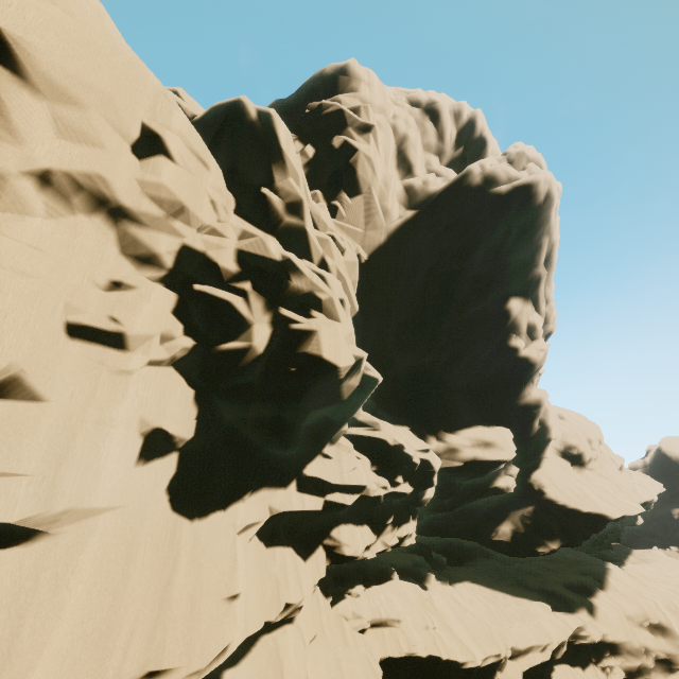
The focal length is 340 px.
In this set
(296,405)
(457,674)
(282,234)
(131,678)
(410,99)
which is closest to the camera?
(131,678)

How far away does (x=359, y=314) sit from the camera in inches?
758

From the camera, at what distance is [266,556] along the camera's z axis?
11.2 metres

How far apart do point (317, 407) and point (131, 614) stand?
7117 millimetres

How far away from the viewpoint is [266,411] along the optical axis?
35.0 feet

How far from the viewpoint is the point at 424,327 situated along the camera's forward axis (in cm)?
2467

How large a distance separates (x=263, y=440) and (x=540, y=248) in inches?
1051

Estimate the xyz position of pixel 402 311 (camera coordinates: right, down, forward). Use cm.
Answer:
(452, -201, 2433)

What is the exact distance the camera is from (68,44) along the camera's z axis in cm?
588

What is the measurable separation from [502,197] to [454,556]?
33.2 metres

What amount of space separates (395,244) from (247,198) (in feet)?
38.9

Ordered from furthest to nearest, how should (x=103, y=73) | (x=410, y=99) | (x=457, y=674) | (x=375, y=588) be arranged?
(x=410, y=99) → (x=375, y=588) → (x=457, y=674) → (x=103, y=73)

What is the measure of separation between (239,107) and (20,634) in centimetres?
1371

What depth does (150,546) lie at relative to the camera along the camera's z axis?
23.5 ft

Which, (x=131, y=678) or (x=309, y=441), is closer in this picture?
(x=131, y=678)

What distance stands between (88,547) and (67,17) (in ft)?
32.2

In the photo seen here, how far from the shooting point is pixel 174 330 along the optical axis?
28.0 ft

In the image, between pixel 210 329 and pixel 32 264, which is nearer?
pixel 32 264

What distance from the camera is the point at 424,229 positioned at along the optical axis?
23422mm

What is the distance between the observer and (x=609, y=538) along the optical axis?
125 ft

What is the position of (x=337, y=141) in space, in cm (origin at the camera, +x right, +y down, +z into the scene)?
(-9, -1100, 1888)

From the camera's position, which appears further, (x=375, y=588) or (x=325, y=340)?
(x=375, y=588)

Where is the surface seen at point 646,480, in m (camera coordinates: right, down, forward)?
(36.70, 16.80, 40.56)
